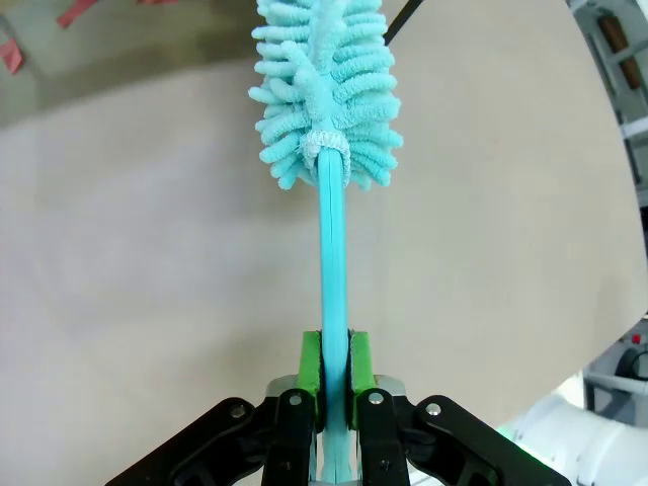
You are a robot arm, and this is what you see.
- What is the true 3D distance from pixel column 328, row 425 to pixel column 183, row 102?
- 0.263 m.
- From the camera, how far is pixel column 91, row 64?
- 0.247 m.
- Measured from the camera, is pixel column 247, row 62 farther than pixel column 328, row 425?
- Yes.
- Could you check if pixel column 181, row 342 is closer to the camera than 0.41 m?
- Yes.
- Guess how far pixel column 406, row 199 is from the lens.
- 0.318 m.
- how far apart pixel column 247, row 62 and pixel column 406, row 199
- 0.186 m.
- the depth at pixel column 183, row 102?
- 0.269 m.
